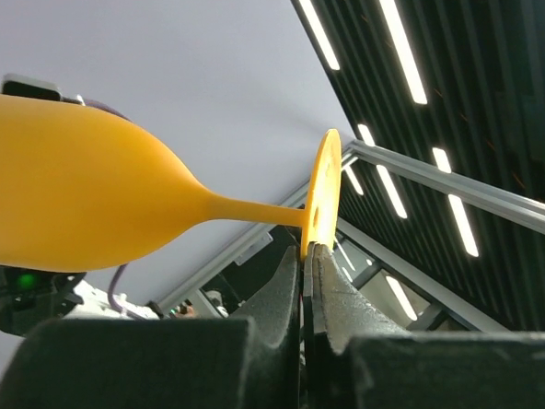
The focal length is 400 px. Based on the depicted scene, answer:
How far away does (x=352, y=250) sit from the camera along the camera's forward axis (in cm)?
421.5

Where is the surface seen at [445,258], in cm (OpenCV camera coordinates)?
(161.9, 50.5, 359.6)

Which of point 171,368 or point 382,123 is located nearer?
point 171,368

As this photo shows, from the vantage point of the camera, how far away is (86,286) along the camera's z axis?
1.627 feet

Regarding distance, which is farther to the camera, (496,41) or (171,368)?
(496,41)

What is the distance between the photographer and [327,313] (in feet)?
0.270

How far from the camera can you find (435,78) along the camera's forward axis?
7.264 ft

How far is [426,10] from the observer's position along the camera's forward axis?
1946 mm

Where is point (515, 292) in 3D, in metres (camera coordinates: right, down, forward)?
(1.916, 0.696, 2.970)

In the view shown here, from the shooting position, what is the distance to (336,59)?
301.4 cm

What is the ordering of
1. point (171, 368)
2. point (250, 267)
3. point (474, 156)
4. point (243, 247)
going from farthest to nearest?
point (474, 156) → point (250, 267) → point (243, 247) → point (171, 368)

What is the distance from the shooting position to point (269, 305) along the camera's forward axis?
0.291 ft

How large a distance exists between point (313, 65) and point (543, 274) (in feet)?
8.434

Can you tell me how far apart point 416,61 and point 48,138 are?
95.12 inches

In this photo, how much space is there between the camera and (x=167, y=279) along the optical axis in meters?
0.887

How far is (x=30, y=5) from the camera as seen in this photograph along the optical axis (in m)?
0.635

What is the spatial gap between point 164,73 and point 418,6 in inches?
67.19

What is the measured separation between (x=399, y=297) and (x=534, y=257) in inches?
60.87

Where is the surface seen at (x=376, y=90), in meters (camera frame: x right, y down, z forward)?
(0.761, -0.827, 2.823)

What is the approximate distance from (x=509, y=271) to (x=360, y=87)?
1.807 m

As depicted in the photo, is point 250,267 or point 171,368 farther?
point 250,267

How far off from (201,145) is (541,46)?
1552mm

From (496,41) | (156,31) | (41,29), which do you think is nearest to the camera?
(41,29)
